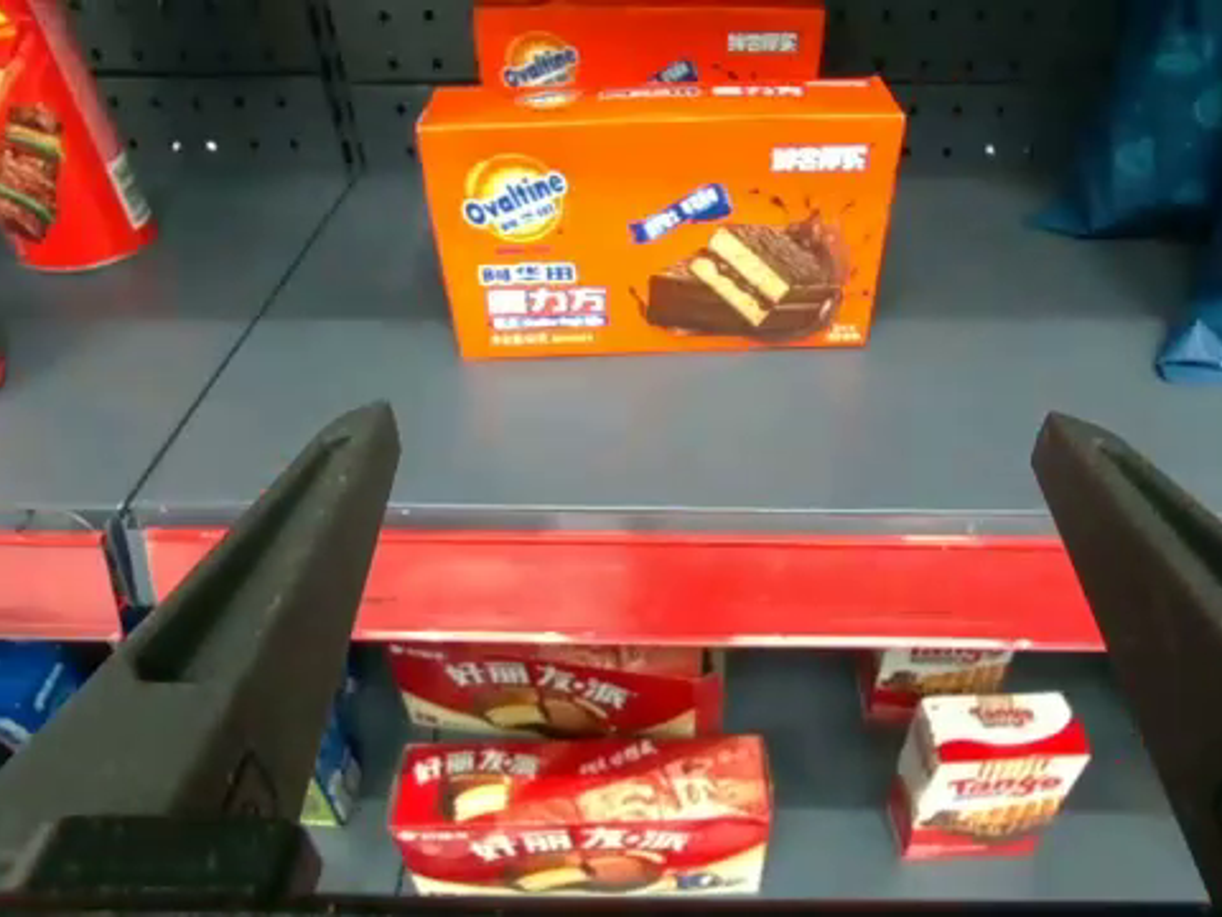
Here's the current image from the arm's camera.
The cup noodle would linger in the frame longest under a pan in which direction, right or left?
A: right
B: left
A: right
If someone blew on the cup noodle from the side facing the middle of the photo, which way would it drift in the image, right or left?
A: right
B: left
A: right
